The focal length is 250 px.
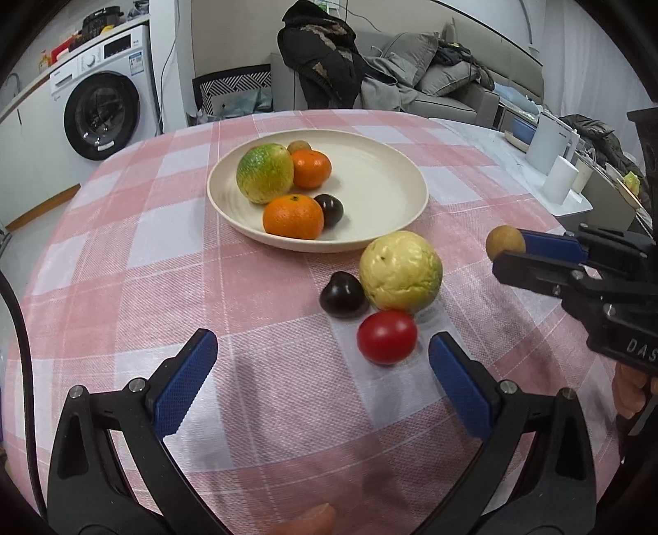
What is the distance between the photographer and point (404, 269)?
119 mm

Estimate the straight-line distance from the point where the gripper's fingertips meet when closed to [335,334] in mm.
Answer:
17

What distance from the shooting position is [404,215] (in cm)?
20.5

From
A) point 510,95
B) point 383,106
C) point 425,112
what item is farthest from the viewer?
point 510,95

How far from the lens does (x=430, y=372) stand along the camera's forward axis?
0.126m

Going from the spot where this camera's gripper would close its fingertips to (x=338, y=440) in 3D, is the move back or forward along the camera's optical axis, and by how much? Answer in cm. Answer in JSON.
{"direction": "back", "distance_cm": 3.0}

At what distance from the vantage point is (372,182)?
0.811 ft

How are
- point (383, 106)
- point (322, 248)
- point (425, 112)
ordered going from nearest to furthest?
1. point (322, 248)
2. point (383, 106)
3. point (425, 112)

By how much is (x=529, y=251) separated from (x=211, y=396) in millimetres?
202

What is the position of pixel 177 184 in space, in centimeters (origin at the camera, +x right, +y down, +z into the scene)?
(-16.3, -8.2, 24.2)

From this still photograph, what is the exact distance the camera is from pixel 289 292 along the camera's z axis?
0.524 ft

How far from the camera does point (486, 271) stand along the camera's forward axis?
0.178 m

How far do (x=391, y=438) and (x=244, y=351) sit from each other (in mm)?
94

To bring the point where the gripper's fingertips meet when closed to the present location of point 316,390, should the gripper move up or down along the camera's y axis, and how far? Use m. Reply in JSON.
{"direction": "down", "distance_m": 0.035}

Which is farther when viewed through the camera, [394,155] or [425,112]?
[425,112]

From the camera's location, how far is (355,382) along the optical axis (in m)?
0.123

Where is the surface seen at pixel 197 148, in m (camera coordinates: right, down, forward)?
(-0.179, -0.156, 0.306)

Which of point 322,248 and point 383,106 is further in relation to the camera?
point 383,106

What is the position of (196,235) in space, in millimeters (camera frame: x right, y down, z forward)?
(-104, -18, 190)

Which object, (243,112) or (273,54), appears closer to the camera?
(273,54)

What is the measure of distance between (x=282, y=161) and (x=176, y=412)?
176mm

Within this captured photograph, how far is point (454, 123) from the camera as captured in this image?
2.606 ft

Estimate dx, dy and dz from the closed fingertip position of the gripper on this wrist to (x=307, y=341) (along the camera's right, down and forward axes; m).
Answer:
(-0.008, 0.013, 0.007)

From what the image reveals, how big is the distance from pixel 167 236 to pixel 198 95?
1612mm

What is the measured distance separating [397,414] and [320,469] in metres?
0.049

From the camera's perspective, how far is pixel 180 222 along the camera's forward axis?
0.201 metres

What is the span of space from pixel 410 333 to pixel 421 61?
1.585 m
